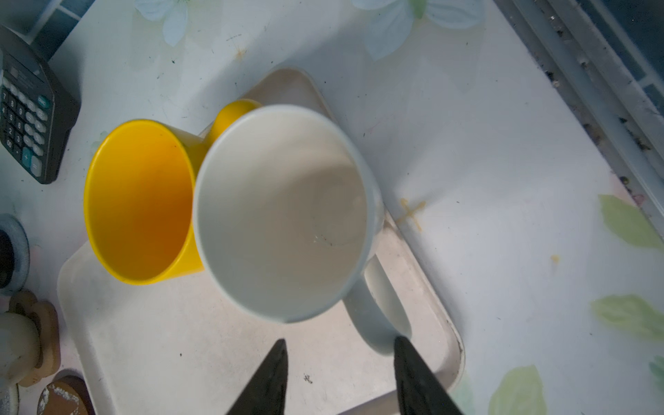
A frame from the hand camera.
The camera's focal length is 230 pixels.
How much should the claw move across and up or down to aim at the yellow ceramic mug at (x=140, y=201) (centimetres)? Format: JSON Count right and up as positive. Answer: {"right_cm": -12.4, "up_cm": 2.9}
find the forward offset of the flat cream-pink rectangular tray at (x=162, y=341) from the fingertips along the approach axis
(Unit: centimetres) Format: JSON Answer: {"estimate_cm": 10.6}
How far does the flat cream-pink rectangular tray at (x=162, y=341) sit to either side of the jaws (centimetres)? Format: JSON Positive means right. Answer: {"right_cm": -18.5}
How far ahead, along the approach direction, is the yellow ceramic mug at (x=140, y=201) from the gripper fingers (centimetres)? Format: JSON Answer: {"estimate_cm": 7.7}
